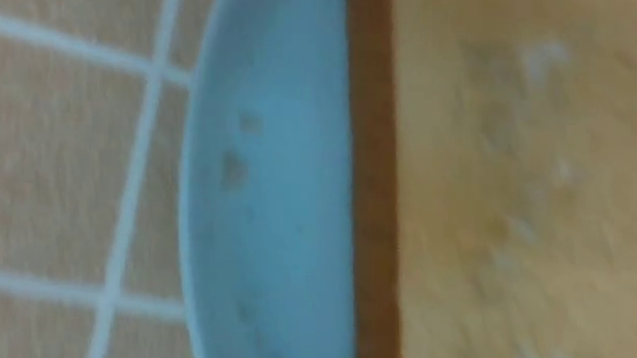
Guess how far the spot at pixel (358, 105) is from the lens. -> 172 millimetres
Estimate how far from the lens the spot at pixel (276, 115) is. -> 171 millimetres
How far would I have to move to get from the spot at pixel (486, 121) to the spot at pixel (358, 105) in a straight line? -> 23 millimetres
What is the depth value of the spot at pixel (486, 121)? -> 169 millimetres
